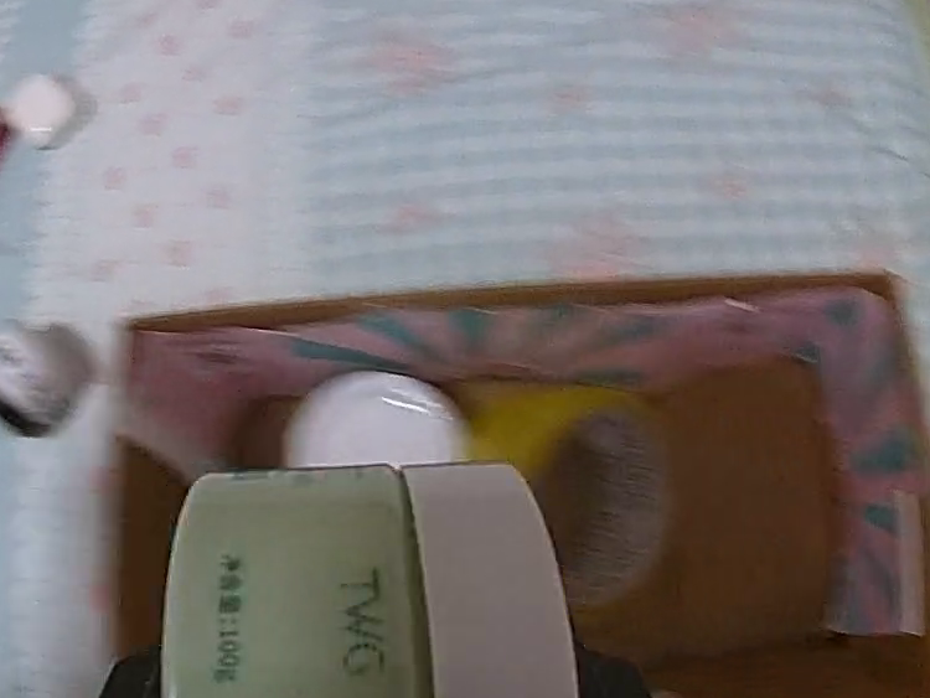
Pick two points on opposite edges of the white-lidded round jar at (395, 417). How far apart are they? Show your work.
Actual size: about 6.9 cm
Edge pixels: (289, 420), (460, 416)
Size in pixels = sqrt((460 - 289)^2 + (420 - 416)^2) = 171 px
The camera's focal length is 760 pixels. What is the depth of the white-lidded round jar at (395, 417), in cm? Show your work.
Distance = focal length * actual size / size in pixels = 760 * 6.9 / 171 = 30.7 cm
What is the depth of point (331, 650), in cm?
7.3
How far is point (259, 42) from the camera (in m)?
0.417
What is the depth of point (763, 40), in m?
0.357
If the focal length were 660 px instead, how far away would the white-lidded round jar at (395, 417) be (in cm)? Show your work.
Distance = focal length * actual size / size in pixels = 660 * 6.9 / 171 = 26.6 cm
